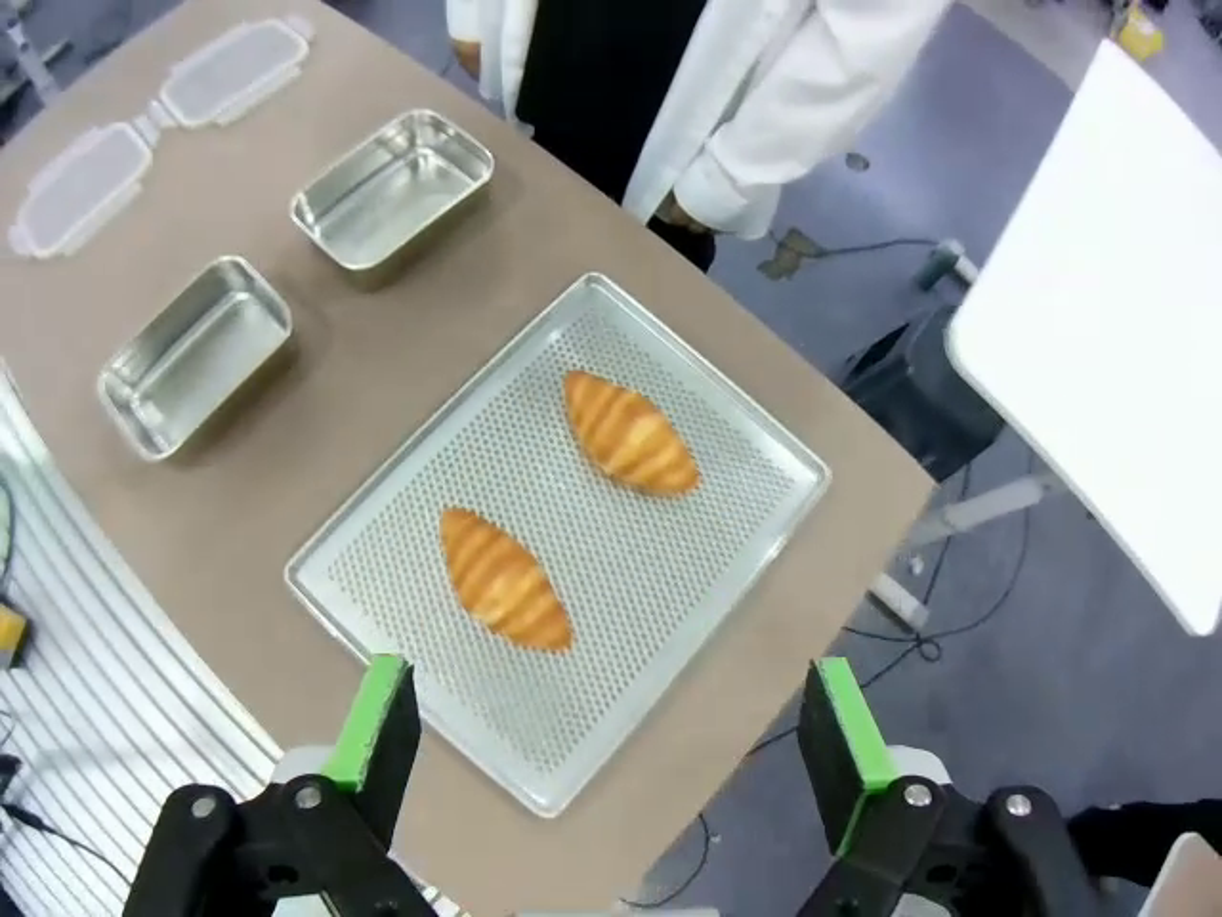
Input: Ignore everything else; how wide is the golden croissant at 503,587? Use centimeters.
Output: 6.5
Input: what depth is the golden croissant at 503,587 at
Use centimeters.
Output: 53.0
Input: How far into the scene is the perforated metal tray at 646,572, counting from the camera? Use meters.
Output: 0.596
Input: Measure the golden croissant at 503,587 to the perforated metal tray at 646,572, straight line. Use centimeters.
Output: 13.2
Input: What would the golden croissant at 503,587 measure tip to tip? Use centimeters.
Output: 13.6
